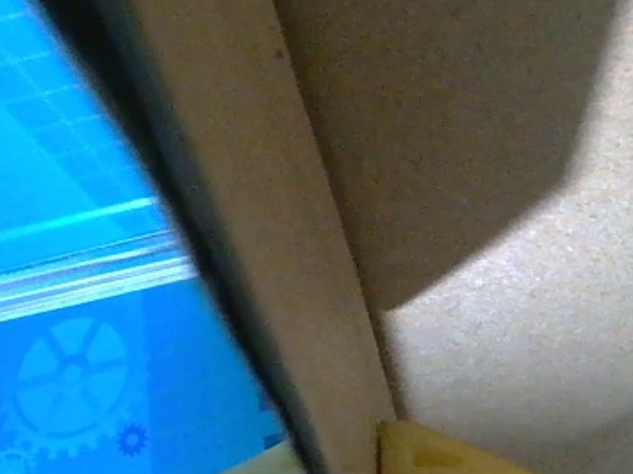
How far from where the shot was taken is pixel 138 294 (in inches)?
29.13

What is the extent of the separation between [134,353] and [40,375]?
9.8 centimetres

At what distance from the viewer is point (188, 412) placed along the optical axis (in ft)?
2.228

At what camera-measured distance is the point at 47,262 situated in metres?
0.737

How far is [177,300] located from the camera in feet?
2.392

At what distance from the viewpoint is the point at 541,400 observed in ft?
0.438

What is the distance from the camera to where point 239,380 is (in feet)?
2.240

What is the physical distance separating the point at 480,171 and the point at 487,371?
0.050m

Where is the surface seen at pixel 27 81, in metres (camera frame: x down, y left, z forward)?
(-0.112, 0.205, 0.507)

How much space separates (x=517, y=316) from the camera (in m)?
0.112

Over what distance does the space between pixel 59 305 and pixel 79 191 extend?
0.526 ft

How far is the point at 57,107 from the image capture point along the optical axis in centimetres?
53.7

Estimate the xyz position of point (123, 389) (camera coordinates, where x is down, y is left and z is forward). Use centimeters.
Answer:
(14.8, 18.6, 70.0)

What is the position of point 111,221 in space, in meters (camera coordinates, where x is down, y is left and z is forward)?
(-0.015, 0.199, 0.697)

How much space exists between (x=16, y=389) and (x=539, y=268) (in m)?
0.715

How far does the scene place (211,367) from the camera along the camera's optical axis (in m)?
0.693

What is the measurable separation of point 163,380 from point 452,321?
62.0 centimetres

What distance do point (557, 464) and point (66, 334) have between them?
659 millimetres
